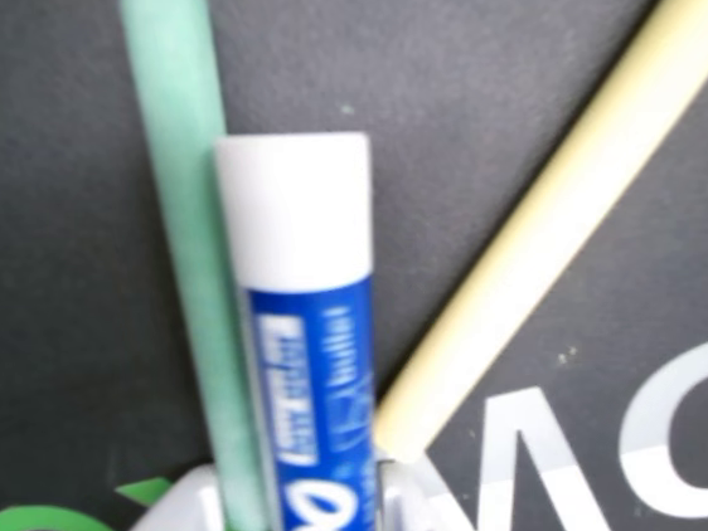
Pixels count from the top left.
- distant one of the blue marker seen at (302, 360), the point at (504, 525): the point at (504, 525)
- range to the point at (85, 341): 0.072 m
- the point at (611, 151) or the point at (444, 476) farther away: the point at (444, 476)
- depth of the point at (121, 292): 0.069 m
- camera range to the point at (216, 405): 0.067 m
